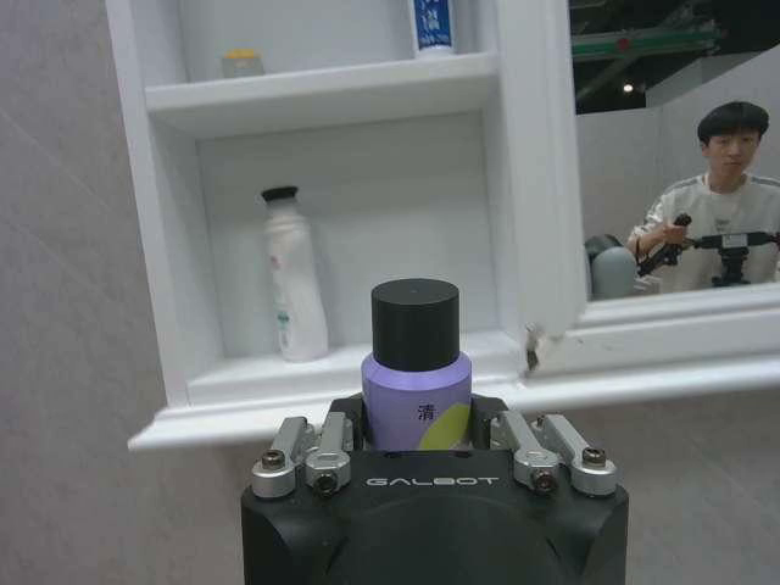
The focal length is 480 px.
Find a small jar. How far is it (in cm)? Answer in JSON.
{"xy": [244, 62], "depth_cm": 40.2}
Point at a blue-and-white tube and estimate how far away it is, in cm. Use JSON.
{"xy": [430, 23], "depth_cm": 39.0}
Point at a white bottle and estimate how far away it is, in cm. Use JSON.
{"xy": [297, 279], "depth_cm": 40.4}
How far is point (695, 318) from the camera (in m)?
0.349
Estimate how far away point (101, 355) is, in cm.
47.4
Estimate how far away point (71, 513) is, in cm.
49.1
